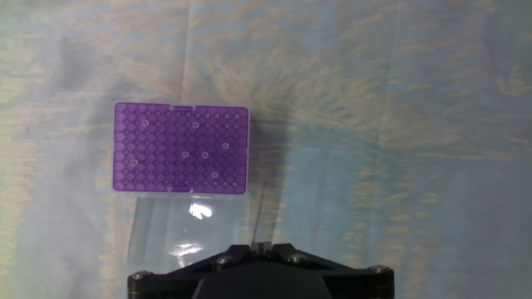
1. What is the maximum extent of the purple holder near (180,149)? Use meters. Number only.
0.120
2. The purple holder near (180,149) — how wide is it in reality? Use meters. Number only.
0.077
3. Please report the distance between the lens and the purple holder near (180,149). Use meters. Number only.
0.339
